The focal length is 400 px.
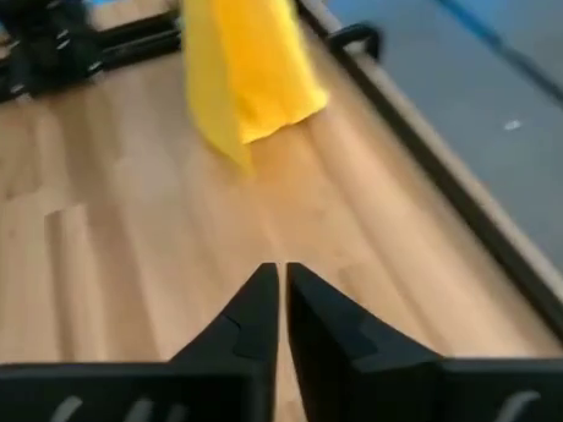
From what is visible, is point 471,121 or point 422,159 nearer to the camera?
point 422,159

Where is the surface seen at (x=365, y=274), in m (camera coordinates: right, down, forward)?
(0.080, 0.061, 0.390)

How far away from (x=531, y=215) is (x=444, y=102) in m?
0.624

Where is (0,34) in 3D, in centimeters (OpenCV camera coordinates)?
(-45.8, -28.8, 60.0)

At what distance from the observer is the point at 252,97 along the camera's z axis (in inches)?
18.21

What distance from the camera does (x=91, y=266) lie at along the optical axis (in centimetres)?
38.8

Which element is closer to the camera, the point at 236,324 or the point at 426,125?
the point at 236,324

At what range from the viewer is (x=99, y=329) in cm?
35.3

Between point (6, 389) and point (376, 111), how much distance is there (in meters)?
0.517

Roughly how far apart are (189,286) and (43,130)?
0.308 meters

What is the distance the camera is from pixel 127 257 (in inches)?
15.52

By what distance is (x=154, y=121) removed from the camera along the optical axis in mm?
499

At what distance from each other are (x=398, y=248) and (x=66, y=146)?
1.348 ft

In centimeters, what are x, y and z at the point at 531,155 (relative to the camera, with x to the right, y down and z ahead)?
(98.7, -21.9, 165.3)

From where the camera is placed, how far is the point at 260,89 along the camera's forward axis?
1.508 ft

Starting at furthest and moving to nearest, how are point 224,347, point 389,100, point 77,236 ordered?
point 389,100
point 77,236
point 224,347

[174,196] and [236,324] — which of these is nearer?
[236,324]

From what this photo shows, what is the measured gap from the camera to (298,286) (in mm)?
89

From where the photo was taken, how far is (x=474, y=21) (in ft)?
7.079

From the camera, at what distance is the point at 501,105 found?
181.2 centimetres

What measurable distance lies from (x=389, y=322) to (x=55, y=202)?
377mm

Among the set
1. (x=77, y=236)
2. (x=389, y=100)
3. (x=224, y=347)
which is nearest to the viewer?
(x=224, y=347)

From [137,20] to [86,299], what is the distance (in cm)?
44.0
